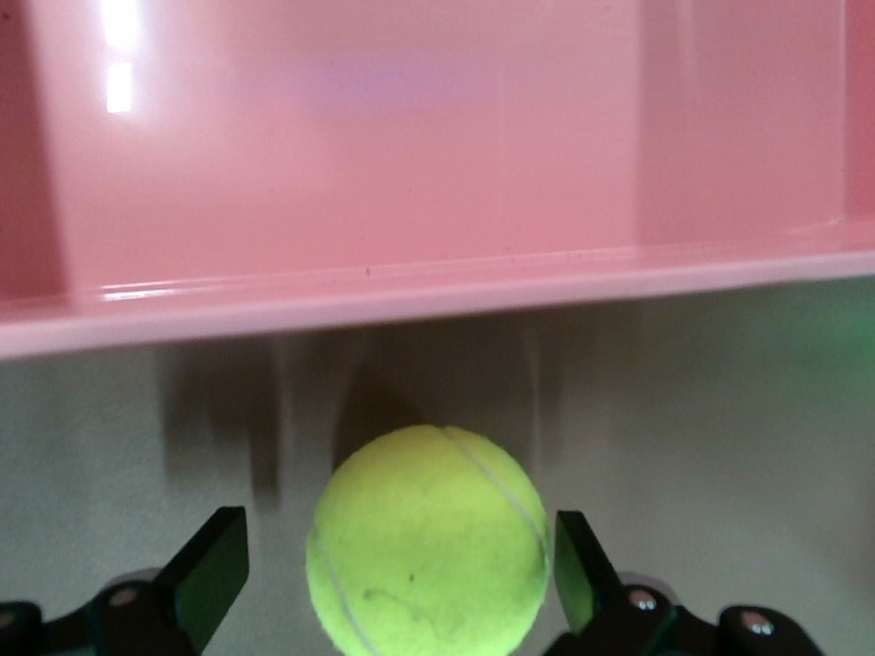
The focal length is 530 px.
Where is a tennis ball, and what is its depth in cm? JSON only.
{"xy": [429, 536], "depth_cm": 12.1}
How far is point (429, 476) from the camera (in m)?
0.129
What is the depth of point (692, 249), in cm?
19.8
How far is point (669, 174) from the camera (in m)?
0.194
